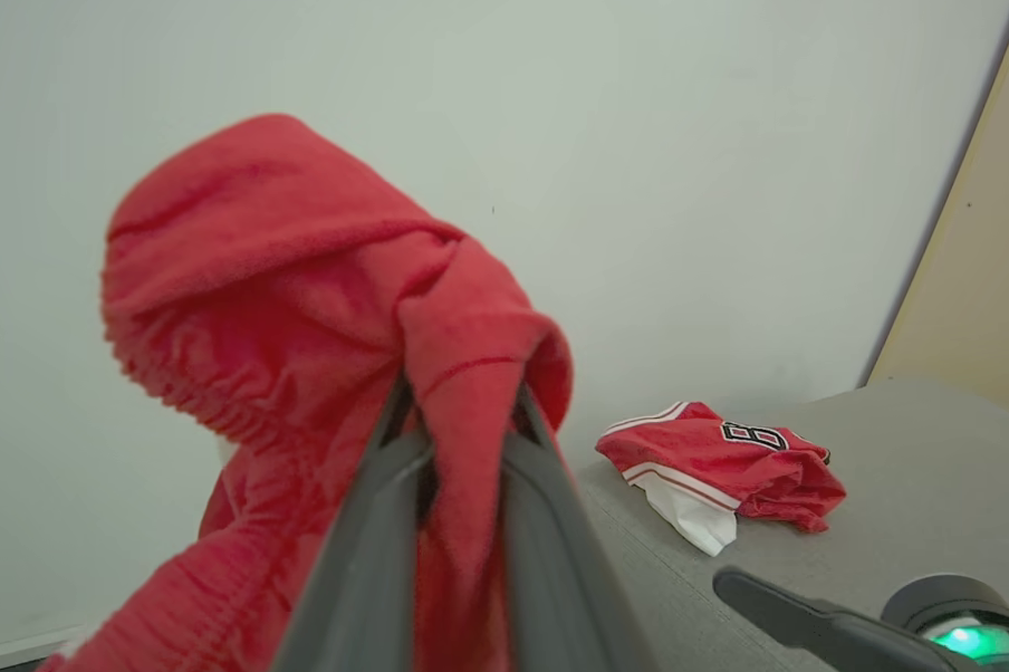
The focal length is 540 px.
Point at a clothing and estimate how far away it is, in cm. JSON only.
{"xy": [714, 469], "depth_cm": 53.8}
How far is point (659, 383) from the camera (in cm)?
103.5
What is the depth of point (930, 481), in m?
0.635
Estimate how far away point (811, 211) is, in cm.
107.3
